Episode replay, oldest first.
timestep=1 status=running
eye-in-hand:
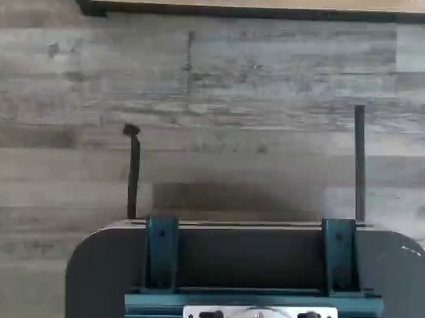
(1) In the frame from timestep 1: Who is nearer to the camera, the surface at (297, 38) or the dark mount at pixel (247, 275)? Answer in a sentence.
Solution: That's the dark mount at pixel (247, 275).
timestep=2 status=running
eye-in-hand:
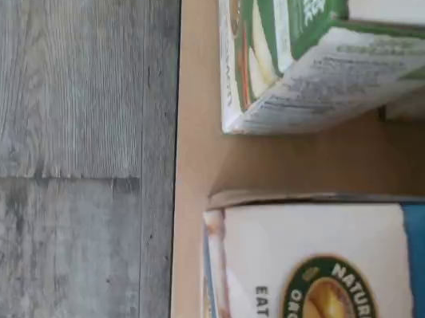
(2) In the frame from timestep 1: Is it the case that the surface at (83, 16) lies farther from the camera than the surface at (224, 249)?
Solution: yes
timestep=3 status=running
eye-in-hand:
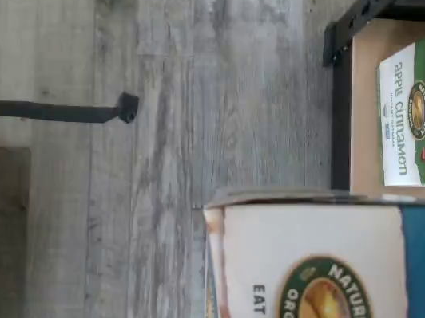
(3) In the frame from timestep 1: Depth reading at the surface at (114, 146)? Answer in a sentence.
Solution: It's 99.7 cm away.
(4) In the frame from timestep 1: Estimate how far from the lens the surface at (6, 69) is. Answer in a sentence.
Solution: That's 100.4 cm.
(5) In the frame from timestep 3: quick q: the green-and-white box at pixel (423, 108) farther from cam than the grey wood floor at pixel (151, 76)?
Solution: no
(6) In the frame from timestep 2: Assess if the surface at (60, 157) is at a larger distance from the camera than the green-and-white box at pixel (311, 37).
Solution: yes
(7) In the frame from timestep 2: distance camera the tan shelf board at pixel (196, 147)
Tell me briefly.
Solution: Somewhere near 31.9 cm.
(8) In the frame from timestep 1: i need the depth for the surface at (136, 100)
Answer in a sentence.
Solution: I'd estimate 99.5 cm.
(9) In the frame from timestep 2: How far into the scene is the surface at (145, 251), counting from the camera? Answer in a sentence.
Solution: It's about 38.8 cm away.
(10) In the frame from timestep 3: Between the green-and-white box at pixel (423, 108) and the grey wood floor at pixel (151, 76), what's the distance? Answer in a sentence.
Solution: It comes to 30.3 cm.
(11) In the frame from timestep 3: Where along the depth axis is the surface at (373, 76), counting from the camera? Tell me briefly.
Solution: Looks like 49.6 cm.
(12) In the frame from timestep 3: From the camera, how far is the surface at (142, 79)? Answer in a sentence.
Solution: I'd say 56.7 cm.
